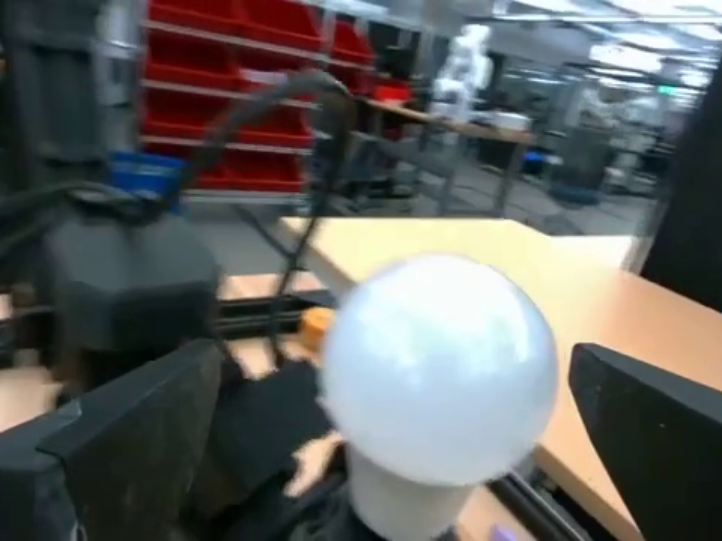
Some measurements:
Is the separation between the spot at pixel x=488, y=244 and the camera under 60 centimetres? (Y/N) N
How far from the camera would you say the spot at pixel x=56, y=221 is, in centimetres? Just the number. 19.9
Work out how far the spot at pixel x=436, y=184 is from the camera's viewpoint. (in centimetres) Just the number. 377.6
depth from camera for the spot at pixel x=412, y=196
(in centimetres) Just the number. 382.7
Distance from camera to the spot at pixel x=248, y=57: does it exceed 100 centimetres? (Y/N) Y
